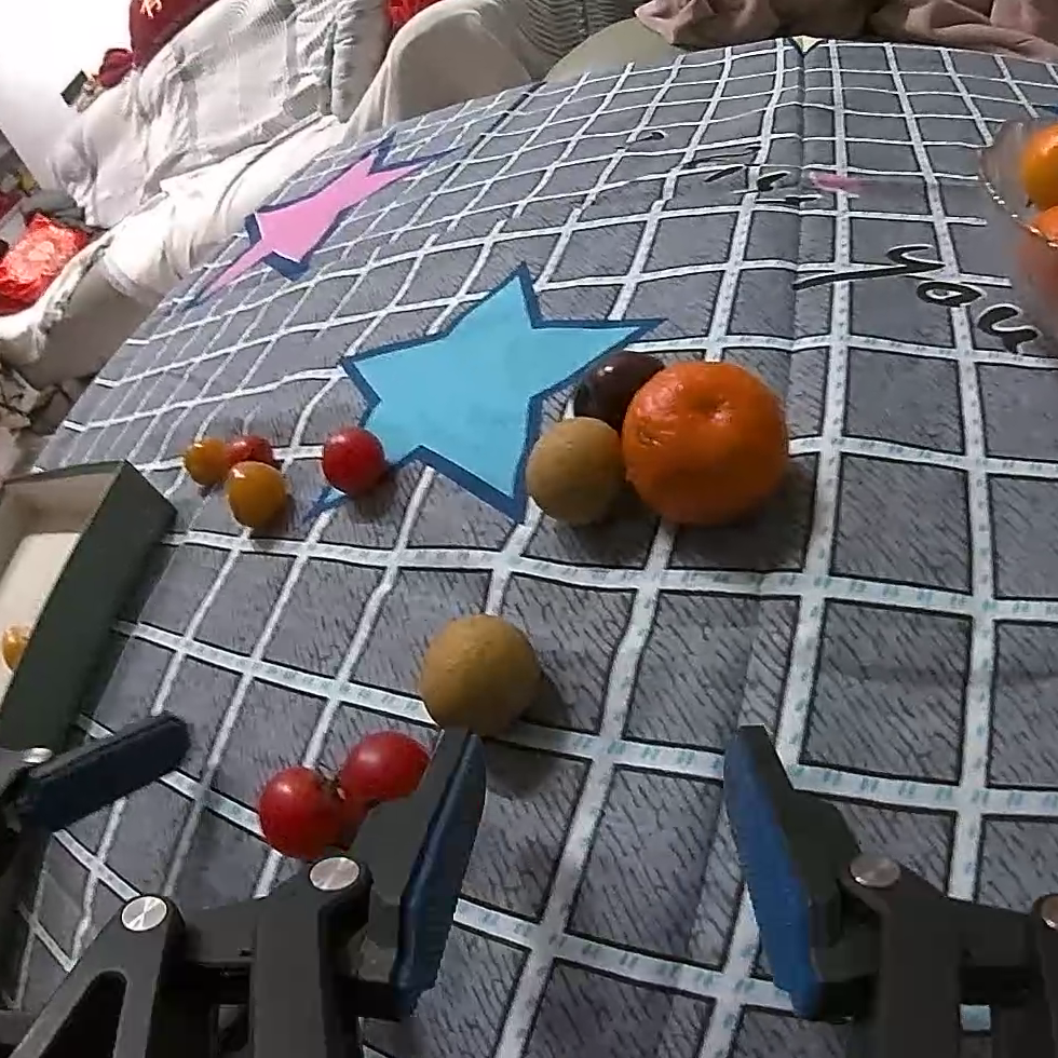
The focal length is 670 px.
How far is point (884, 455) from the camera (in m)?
0.16
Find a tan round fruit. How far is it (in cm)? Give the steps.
Position in the image: (480, 675)
Opposite edges: (435, 723), (525, 633)
Size in the image = √((525 - 435)² + (723 - 633)²) = 127 px
Physical size ≈ 2.8 cm
Depth = focal length · physical size / size in the image = 670 · 2.8 / 127 = 14.8 cm
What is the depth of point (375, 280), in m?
0.30
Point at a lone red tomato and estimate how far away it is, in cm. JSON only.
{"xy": [354, 461], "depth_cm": 19.9}
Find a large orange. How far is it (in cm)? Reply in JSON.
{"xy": [705, 459], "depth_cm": 14.1}
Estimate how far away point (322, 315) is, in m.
0.29
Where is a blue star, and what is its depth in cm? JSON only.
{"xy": [478, 383], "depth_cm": 22.0}
